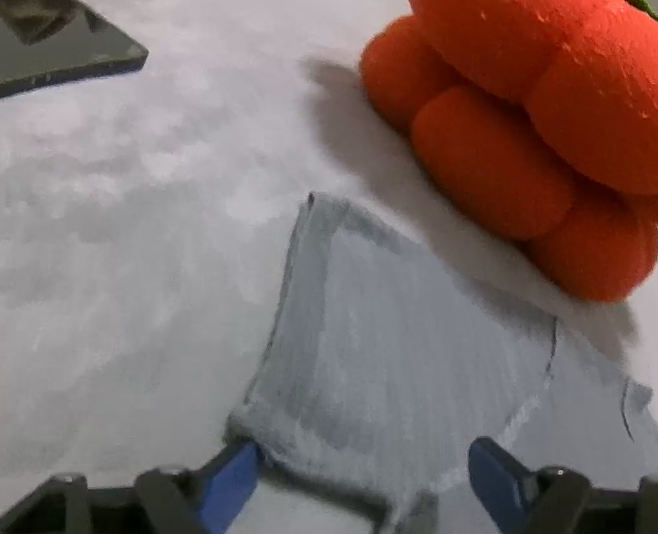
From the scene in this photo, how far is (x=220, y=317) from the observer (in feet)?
0.562

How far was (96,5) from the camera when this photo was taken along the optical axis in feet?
0.957

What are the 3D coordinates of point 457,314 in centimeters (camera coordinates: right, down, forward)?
(6.9, 2.4, 25.1)

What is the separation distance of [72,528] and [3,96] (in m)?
0.209

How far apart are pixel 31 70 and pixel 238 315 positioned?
174 mm

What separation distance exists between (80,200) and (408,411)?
0.155 m

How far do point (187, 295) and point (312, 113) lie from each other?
0.201 metres

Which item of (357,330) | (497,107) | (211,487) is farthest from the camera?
(497,107)

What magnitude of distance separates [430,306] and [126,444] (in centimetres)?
16.6

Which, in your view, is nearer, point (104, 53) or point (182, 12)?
point (104, 53)

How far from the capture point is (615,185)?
27.4 centimetres

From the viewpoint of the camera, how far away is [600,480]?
0.714 ft

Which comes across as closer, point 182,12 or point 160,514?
point 160,514

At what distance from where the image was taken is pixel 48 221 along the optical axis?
15.8 cm

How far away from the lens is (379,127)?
37.3cm

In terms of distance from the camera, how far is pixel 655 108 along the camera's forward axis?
21.3 centimetres

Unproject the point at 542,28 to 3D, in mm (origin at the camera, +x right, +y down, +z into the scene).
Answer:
(113, -136, 225)

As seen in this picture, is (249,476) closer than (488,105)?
Yes

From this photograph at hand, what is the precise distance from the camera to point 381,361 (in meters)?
0.196

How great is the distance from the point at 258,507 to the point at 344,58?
436mm

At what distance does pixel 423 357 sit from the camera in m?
0.213

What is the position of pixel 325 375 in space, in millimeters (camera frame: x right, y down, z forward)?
(-1, 40, 174)

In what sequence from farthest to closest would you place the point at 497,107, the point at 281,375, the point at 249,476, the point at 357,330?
the point at 497,107 → the point at 357,330 → the point at 281,375 → the point at 249,476
